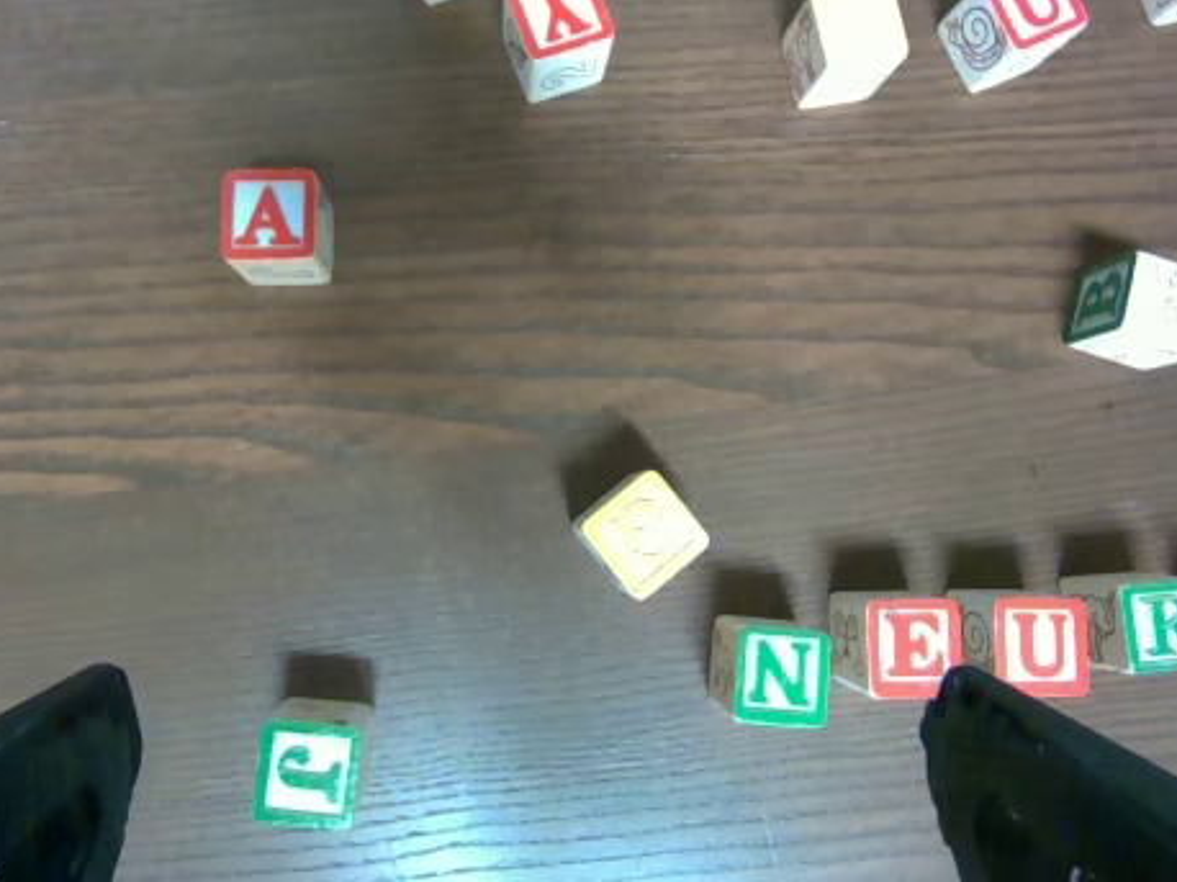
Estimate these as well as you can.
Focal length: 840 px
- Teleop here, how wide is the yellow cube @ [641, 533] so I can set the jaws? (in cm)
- Roughly 3.2 cm
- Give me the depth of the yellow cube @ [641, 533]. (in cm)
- Roughly 26.0 cm
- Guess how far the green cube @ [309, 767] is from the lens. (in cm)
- Roughly 24.8 cm
